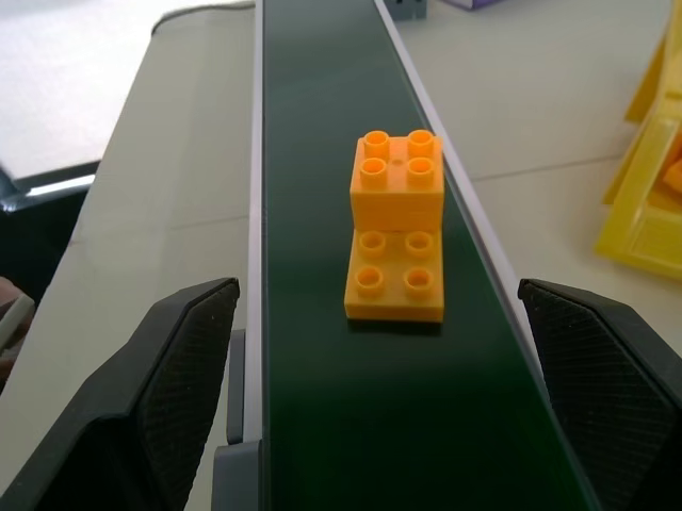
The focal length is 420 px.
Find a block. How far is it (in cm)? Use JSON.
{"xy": [396, 181], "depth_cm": 13.2}
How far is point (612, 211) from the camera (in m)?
0.192
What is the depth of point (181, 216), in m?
0.287
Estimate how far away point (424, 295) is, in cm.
12.4
